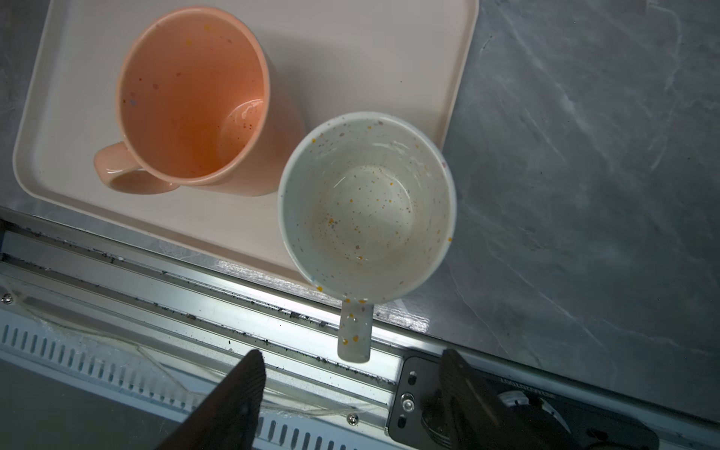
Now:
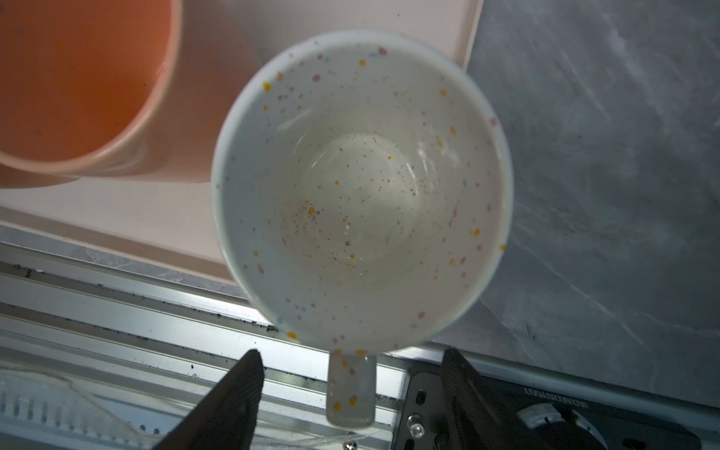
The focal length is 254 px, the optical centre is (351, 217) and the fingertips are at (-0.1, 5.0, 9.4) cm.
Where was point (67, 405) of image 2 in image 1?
[130, 366]
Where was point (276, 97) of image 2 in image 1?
[317, 145]
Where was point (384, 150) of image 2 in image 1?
[387, 178]
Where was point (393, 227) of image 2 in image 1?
[393, 236]
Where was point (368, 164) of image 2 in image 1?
[375, 188]
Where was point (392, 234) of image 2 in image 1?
[392, 241]
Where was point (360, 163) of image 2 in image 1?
[369, 187]
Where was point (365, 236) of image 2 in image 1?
[371, 242]
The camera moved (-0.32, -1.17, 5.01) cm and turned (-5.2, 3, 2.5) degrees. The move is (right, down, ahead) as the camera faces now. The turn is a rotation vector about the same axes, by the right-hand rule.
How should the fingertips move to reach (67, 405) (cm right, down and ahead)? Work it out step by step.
In image 1: (130, 366)
Lens distortion: small
With the camera's turn undone = (130, 366) rotated by (5.2, -3, -2.5) degrees = (124, 352)
Shift in x = 124 - 67 = 57 px
Pixels from centre = 124 - 351 = -227 px
Depth = (focal length * move right - pixels from centre * move ahead) / shift = (254 * (-0.32) - (-227) * 5.01) / 57 = (-81.28 - (-1137.27)) / 57 = 1055.99 / 57 = 18.5 cm
Right of the camera ≈ -20.8 cm
Down from the camera ≈ 12.9 cm
From the fingertips = (right, down, depth) - fingertips = (-20.8, 12.9, 18.5) - (-0.1, 5.0, 9.4) = (-20.7, 7.9, 9.1) cm
If I closed now, would that point be between the fingertips? no
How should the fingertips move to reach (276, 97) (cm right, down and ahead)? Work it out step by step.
In image 1: (317, 145)
Lens distortion: small
With the camera's turn undone = (317, 145) rotated by (5.2, -3, -2.5) degrees = (298, 121)
Shift in y = 121 - 97 = 24 px
Pixels from centre = 121 - 217 = -96 px
Depth = (focal length * move down - pixels from centre * move ahead) / shift = (254 * (-1.17) - (-96) * 5.01) / 24 = (-297.18 - (-480.96)) / 24 = 183.78 / 24 = 7.7 cm
Right of the camera ≈ -2.3 cm
Down from the camera ≈ -3.4 cm
From the fingertips = (right, down, depth) - fingertips = (-2.3, -3.4, 7.7) - (-0.1, 5.0, 9.4) = (-2.2, -8.4, -1.7) cm
If I closed now, would that point be between the fingertips? no
